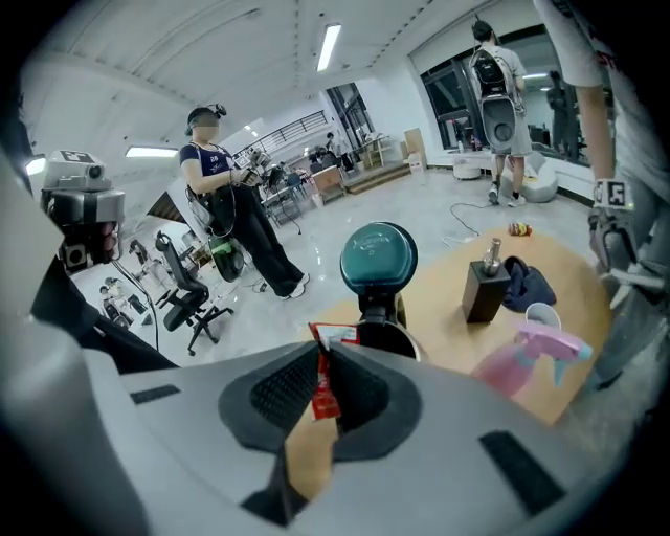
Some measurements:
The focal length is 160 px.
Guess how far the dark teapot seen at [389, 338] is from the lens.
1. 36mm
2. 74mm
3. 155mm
3
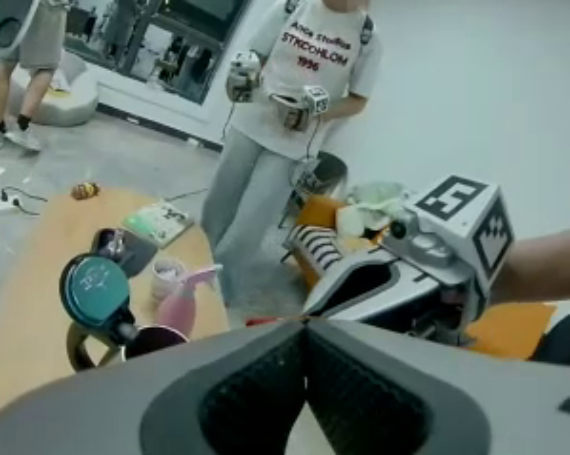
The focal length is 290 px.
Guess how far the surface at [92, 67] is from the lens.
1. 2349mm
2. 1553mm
1
